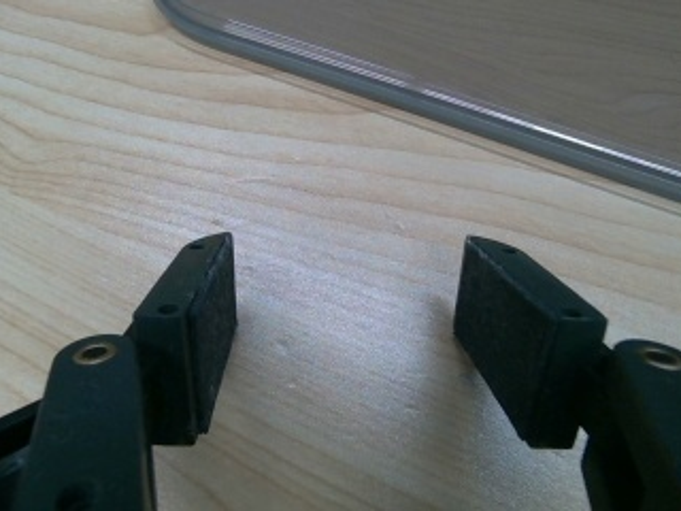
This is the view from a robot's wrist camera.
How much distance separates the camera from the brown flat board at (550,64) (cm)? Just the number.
15.5

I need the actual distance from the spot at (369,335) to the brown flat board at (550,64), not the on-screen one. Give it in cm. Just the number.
11.2

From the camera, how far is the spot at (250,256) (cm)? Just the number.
11.5

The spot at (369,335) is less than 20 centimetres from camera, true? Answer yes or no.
yes

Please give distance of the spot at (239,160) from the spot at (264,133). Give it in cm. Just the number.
1.3

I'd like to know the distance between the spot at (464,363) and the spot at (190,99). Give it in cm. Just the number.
11.0

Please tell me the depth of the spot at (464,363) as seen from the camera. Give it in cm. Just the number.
10.5

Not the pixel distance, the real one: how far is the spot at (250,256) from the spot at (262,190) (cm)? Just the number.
2.1

